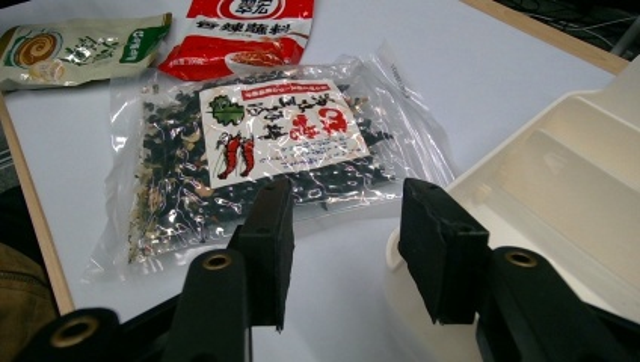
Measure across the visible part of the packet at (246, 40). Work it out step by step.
Physical size ≈ 13.4 cm
Edges: (183, 40), (307, 40)
Size in pixels = 307 − 183 = 124 px
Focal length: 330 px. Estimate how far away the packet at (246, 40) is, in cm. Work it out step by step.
Depth = focal length × physical size ÷ size in pixels = 330 × 13.4 ÷ 124 = 35.7 cm
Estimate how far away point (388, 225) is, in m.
0.240
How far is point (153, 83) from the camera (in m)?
0.307
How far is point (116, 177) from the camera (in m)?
0.260
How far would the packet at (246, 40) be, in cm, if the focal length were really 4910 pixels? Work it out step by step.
Depth = focal length × physical size ÷ size in pixels = 4910 × 13.4 ÷ 124 = 530.6 cm
